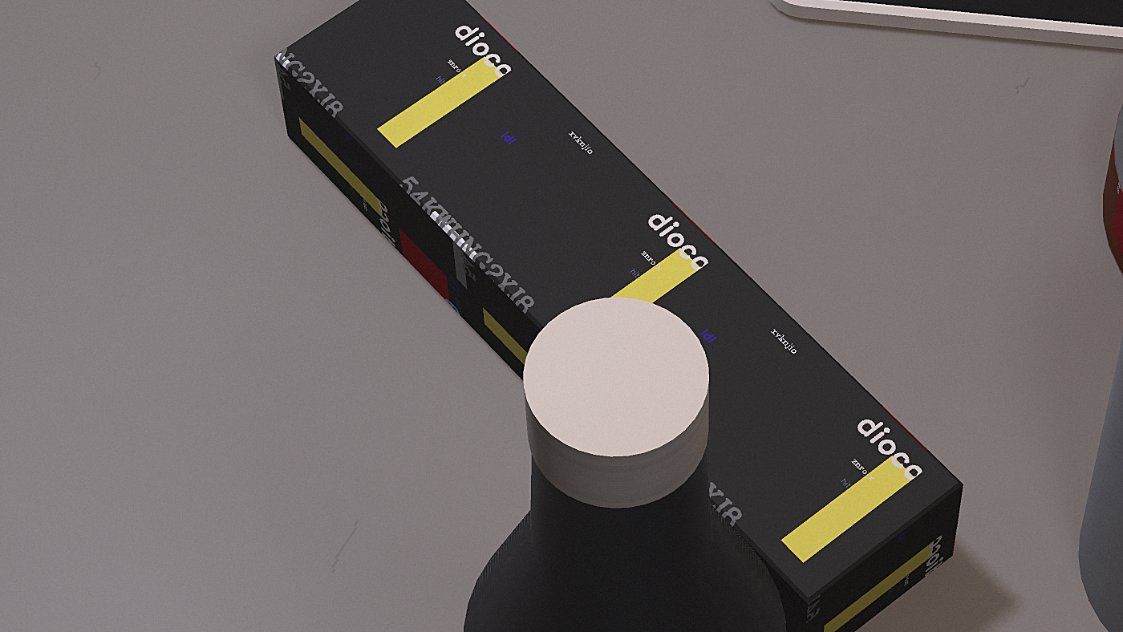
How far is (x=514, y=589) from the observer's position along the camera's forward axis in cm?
58.1

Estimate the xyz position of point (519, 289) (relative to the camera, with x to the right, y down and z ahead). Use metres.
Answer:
(-0.010, -0.006, 0.770)

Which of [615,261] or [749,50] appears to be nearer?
[615,261]

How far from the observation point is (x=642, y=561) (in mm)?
552

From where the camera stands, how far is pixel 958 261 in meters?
0.81

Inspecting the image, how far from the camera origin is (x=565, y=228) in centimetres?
77.9

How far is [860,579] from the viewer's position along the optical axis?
737 mm

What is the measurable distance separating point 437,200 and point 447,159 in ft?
0.04

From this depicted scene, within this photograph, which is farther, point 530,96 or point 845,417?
point 530,96

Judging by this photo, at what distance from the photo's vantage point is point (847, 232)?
2.686ft

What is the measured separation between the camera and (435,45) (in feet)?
2.65

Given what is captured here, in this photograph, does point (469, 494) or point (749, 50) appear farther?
point (749, 50)

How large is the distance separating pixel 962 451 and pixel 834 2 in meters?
0.13

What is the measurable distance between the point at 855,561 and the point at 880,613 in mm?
37

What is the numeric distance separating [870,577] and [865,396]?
0.138ft

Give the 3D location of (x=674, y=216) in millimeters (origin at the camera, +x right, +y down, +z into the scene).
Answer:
(27, -24, 780)

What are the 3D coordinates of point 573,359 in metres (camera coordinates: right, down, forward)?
(0.002, 0.007, 0.531)

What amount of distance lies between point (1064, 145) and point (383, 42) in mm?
174

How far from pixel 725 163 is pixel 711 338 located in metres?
0.08

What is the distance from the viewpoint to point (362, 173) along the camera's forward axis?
0.81 m

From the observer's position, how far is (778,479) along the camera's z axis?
0.74 m
